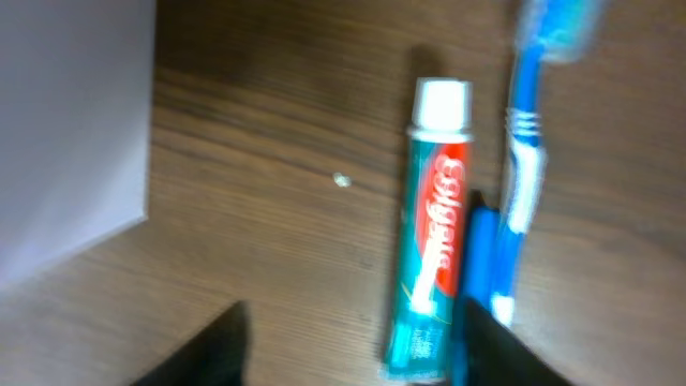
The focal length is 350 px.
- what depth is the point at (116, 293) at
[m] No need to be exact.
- It's 0.18m away.
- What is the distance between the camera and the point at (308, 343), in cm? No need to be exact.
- 18cm or so.
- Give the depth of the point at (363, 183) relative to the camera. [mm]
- Somewhere near 163mm.
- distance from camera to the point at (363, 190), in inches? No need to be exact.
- I'd say 6in.
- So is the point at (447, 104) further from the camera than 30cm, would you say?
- no
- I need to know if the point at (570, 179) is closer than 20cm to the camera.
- yes
